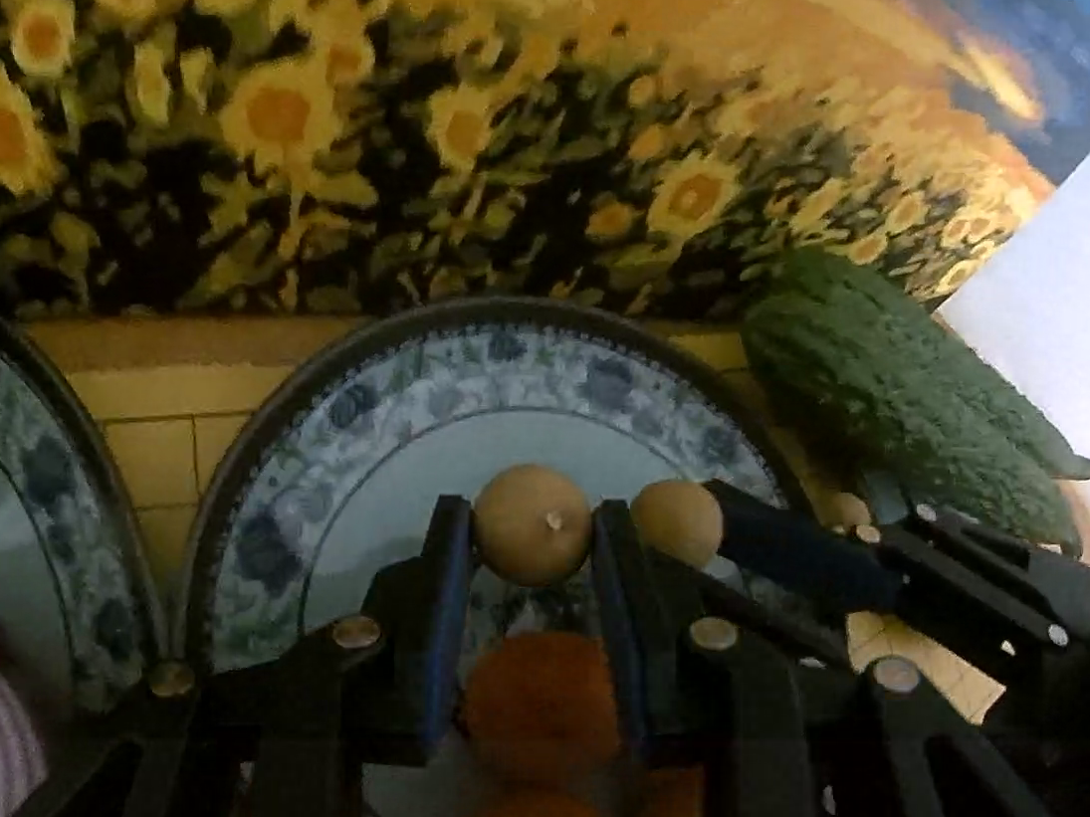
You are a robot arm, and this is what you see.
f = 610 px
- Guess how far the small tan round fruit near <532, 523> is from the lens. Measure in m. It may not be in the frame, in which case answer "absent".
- 0.108 m
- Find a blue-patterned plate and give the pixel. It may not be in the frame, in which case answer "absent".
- <392, 397>
